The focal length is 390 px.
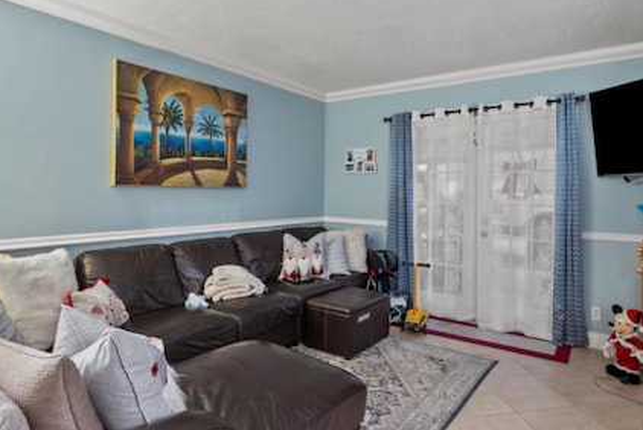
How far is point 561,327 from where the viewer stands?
325 centimetres

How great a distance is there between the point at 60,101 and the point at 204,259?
1.49 meters

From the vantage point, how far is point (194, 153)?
3501mm

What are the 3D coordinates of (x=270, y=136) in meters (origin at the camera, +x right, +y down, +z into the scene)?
(-0.52, -0.85, 4.21)

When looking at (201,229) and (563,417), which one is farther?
(201,229)

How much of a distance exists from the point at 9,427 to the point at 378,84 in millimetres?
4103

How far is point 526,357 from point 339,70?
309 cm

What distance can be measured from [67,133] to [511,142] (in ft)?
11.6

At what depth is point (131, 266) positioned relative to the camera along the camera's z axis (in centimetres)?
290

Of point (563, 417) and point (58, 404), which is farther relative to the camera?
point (563, 417)

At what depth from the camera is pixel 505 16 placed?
101 inches

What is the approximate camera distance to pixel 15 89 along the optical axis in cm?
258

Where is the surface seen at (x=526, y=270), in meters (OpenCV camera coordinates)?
(1.88, 0.50, 3.46)

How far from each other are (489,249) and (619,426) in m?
1.73

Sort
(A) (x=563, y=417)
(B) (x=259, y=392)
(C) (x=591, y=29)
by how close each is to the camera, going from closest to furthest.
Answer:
(B) (x=259, y=392), (A) (x=563, y=417), (C) (x=591, y=29)

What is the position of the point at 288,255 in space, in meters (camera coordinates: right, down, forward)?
(-0.29, 0.37, 3.78)

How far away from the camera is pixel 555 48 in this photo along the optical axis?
3.05 metres

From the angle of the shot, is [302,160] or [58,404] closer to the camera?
[58,404]

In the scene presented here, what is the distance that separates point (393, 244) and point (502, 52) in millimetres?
2142

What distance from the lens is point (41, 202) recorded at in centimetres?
274

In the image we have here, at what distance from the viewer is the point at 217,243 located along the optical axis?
3523 millimetres

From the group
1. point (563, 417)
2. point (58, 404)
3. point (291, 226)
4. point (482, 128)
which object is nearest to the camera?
point (58, 404)

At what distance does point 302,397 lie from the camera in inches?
63.7
